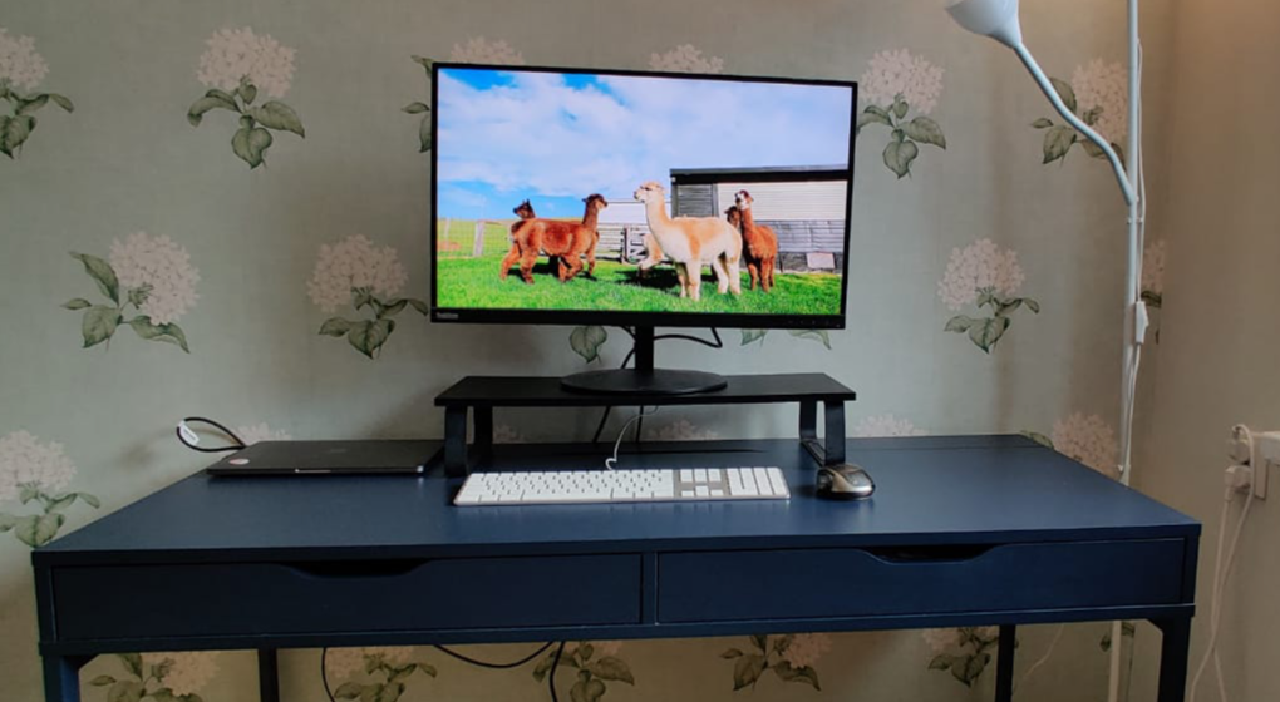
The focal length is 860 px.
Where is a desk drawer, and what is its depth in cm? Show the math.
Pixel: (345, 596)
Endpoints: (54, 601), (638, 591)
Apparent size = sqrt((638 - 54)**2 + (601 - 591)**2) = 584 px
Physical size ~ 64.8 cm
Distance from the camera = focal length * physical size / apparent size = 860 * 64.8 / 584 = 95.4 cm
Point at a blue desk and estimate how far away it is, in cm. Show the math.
Pixel: (633, 562)
Endpoints: (42, 579), (1197, 534)
Apparent size = sqrt((1197 - 42)**2 + (579 - 534)**2) = 1156 px
Physical size ~ 132.9 cm
Distance from the camera = focal length * physical size / apparent size = 860 * 132.9 / 1156 = 98.9 cm
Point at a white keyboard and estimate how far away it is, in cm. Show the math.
Pixel: (623, 487)
Endpoints: (458, 492), (786, 484)
Apparent size = sqrt((786 - 458)**2 + (492 - 484)**2) = 328 px
Physical size ~ 42.3 cm
Distance from the camera = focal length * physical size / apparent size = 860 * 42.3 / 328 = 110.9 cm
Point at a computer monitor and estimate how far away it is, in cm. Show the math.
Pixel: (639, 204)
Endpoints: (432, 197), (846, 212)
Apparent size = sqrt((846 - 432)**2 + (212 - 197)**2) = 414 px
Physical size ~ 59.8 cm
Distance from the camera = focal length * physical size / apparent size = 860 * 59.8 / 414 = 124.2 cm
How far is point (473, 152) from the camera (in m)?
1.199
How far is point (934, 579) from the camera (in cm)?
99.3
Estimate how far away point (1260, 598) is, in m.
1.286
